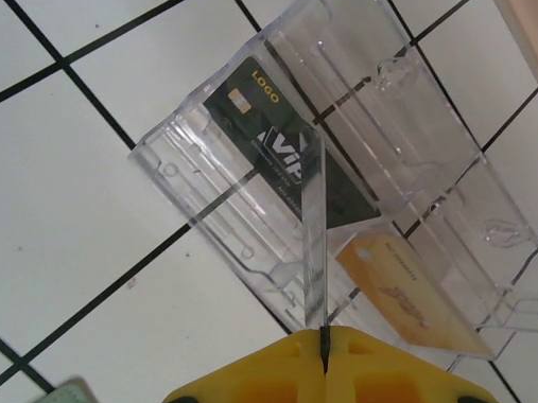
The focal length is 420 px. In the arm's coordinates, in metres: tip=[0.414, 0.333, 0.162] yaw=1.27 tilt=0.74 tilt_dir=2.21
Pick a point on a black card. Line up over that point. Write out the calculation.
Black card: at (255, 120)
Spot straight below the gripper: (193, 292)
Error right in the image ≈ 0.015 m
Error up in the image ≈ 0.080 m
Image right, in the arm's axes = (cos(yaw), sin(yaw)) = (cos(1.27), sin(1.27)) = (0.296, 0.955)
Image up, in the arm's axes = (-sin(yaw), cos(yaw)) = (-0.955, 0.296)
Move = error right · image right + error up · image up = 0.015 · (0.296, 0.955) + 0.080 · (-0.955, 0.296) = (-0.072, 0.038) m
Target = tip + move = (0.414, 0.333) + (-0.072, 0.038) = (0.342, 0.371) m
Length of the move = √((-0.072)² + 0.038²) = 0.081 m
Lined up before moving (within 0.02 m)? 0.081 ≥ 0.02, so no
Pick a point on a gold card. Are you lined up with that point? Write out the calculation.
Gold card: at (401, 295)
Spot straight below the gripper: (193, 292)
Error right in the image ≈ 0.094 m
Error up in the image ≈ -0.003 m
Image right, in the arm's axes = (cos(yaw), sin(yaw)) = (cos(1.27), sin(1.27)) = (0.296, 0.955)
Image up, in the arm's axes = (-sin(yaw), cos(yaw)) = (-0.955, 0.296)
Move = error right · image right + error up · image up = 0.094 · (0.296, 0.955) + (-0.003) · (-0.955, 0.296) = (0.031, 0.089) m
Target = tip + move = (0.414, 0.333) + (0.031, 0.089) = (0.445, 0.422) m
Length of the move = √(0.031² + 0.089²) = 0.094 m
Lined up (within 0.02 m)? 0.094 ≥ 0.02, so no
